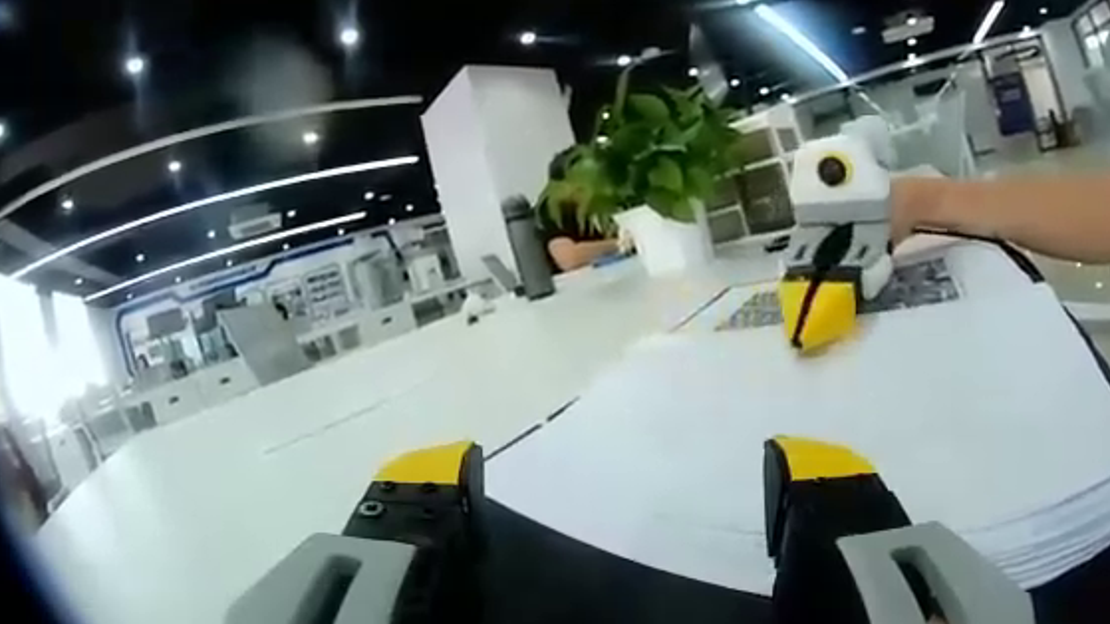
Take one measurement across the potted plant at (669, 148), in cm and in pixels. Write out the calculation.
Physical size ≈ 29.5 cm
Edge pixels: (623, 231), (702, 90)
Size in pixels = √((702 - 623)² + (231 - 90)²) = 162 px
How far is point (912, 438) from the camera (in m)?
0.12
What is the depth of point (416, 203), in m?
5.35
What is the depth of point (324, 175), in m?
4.36
